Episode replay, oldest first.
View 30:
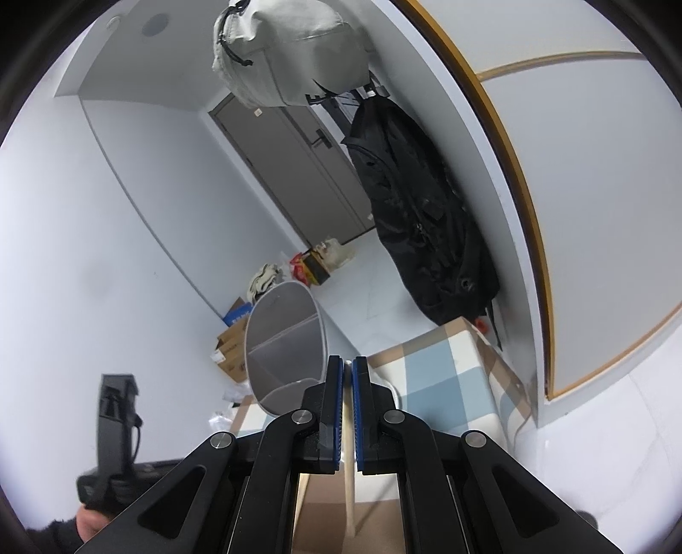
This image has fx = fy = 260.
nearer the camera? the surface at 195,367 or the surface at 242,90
Looking at the surface at 195,367 and the surface at 242,90, what sits nearer the lens is the surface at 242,90.
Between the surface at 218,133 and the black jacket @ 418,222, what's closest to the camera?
Looking at the surface at 218,133 and the black jacket @ 418,222, the camera sits closer to the black jacket @ 418,222.
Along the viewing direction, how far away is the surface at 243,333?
In this image, the depth of the surface at 243,333 is roughly 1.128 meters.
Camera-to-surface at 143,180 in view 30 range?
The surface at 143,180 in view 30 sits 1.160 meters from the camera.
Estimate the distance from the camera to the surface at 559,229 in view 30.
The camera sees the surface at 559,229 in view 30 at a depth of 0.221 meters.
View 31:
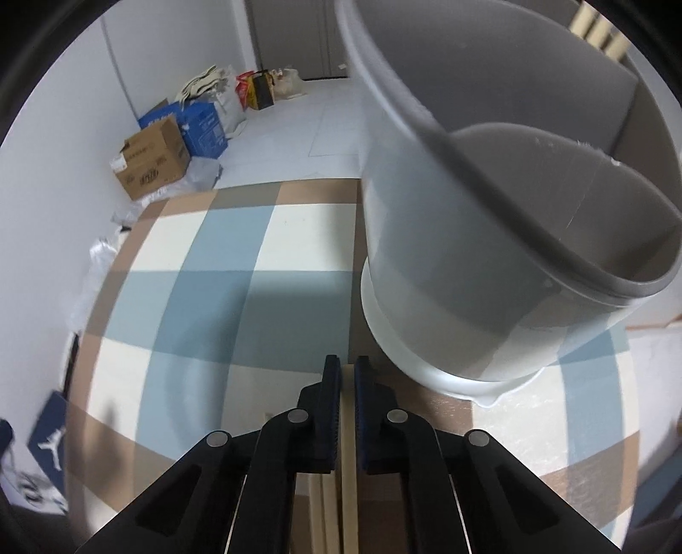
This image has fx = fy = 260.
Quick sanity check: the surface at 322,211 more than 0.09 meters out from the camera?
Yes
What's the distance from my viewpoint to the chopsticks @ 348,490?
The chopsticks @ 348,490 lie at roughly 0.092 meters from the camera.
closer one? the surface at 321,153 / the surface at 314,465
Of the surface at 321,153 and the surface at 314,465, the one in front from the camera's view is the surface at 314,465.
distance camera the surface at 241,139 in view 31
The photo places the surface at 241,139 in view 31 at a depth of 1.085 meters.
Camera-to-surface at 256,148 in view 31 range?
The camera sees the surface at 256,148 in view 31 at a depth of 1.019 meters.
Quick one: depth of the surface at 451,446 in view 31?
The photo places the surface at 451,446 in view 31 at a depth of 0.067 meters.
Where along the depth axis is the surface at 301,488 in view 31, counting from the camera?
The z-distance from the camera to the surface at 301,488 in view 31 is 0.095 meters.
